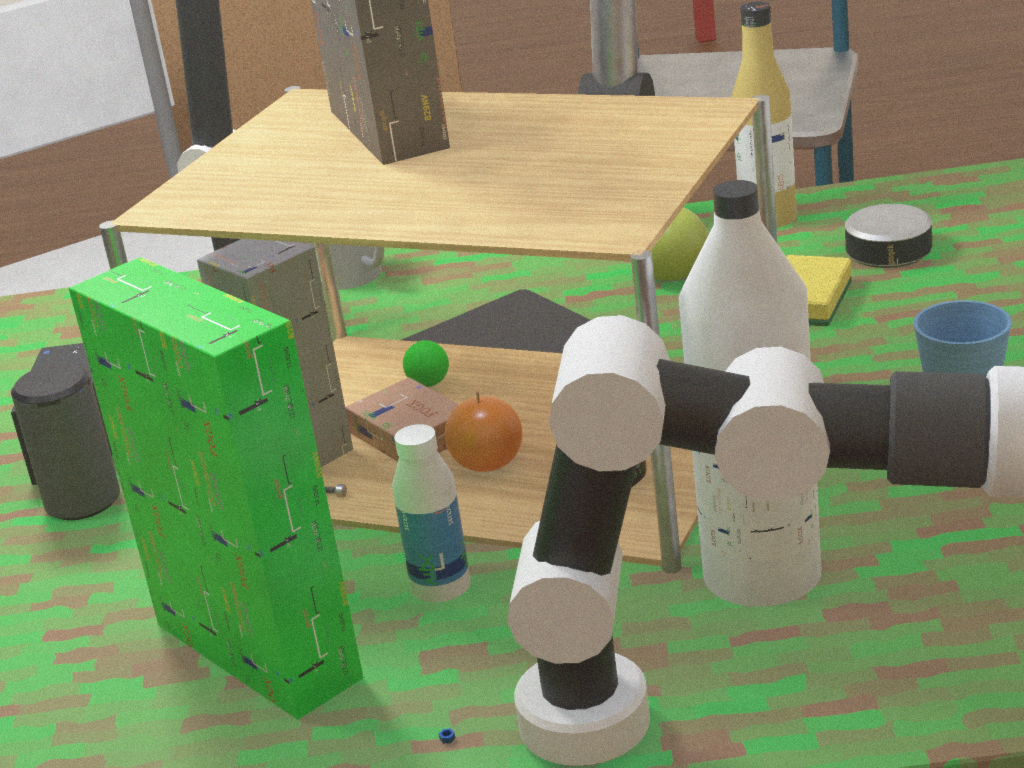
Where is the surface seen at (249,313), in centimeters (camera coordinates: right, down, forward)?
(-17.1, -4.6, 117.6)

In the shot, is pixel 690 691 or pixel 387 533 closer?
pixel 690 691

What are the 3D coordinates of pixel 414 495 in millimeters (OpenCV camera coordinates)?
(-72, 82, 1326)

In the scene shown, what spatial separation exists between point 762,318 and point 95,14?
1.792 meters

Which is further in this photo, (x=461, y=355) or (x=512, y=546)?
(x=461, y=355)

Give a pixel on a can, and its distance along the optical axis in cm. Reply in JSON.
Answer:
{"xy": [888, 235], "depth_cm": 175.9}

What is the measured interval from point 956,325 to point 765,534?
353 mm

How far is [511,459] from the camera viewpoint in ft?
4.941

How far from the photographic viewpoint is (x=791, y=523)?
1285mm

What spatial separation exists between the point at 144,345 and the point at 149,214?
0.852 ft

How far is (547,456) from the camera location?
5.012ft

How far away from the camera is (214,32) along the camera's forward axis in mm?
1718

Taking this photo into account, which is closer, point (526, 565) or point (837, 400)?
point (837, 400)

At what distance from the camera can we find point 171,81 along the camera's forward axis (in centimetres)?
307.0

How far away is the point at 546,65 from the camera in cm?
477.2

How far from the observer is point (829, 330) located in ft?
5.500

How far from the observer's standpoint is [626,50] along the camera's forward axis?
184.2 cm

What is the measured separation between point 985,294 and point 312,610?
30.72 inches
